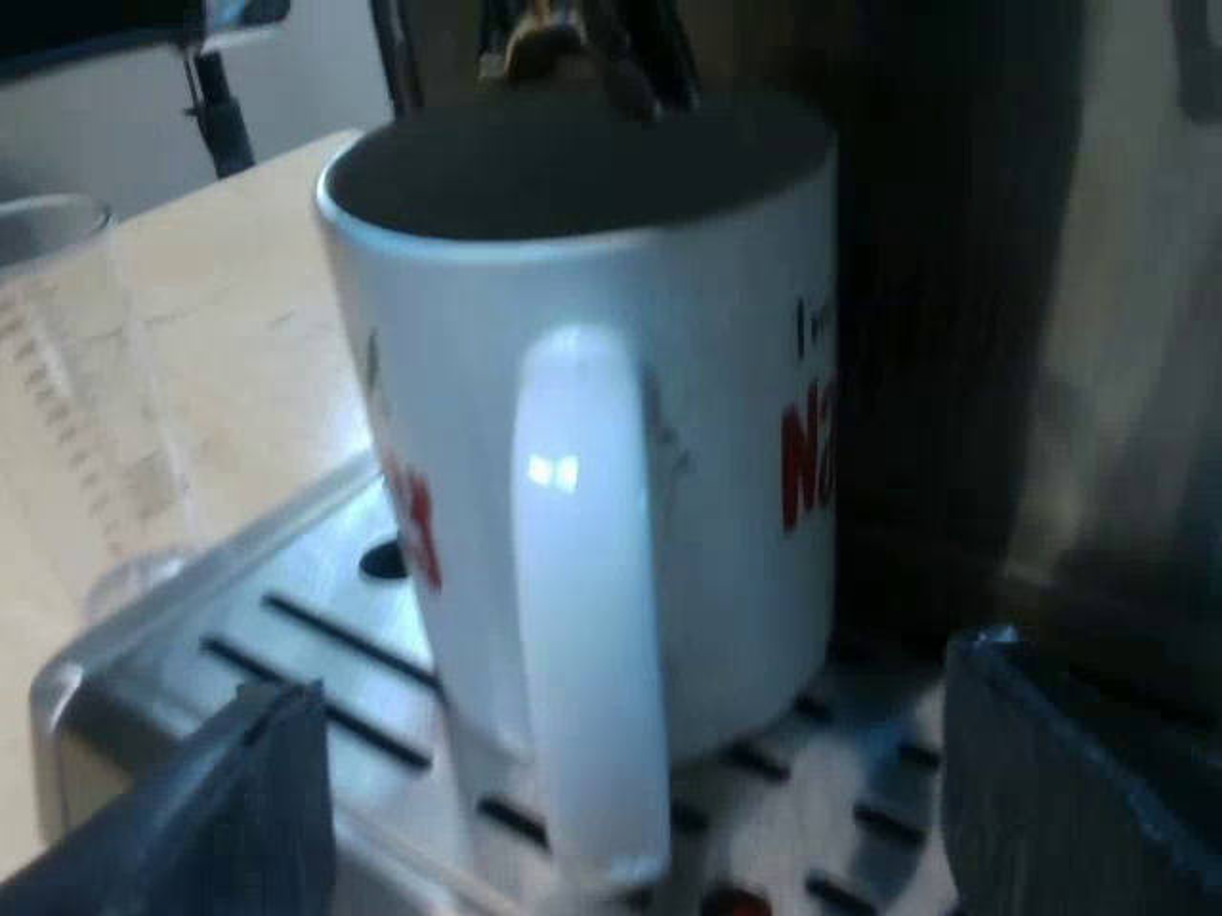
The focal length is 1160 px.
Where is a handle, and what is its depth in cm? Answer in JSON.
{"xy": [583, 542], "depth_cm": 13.4}
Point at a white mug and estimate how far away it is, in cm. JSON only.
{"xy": [587, 300], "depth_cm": 15.3}
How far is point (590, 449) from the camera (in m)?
0.14
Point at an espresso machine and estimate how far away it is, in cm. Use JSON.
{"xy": [1028, 247], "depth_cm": 19.0}
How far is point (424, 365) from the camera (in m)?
0.17
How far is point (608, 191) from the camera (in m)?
0.16
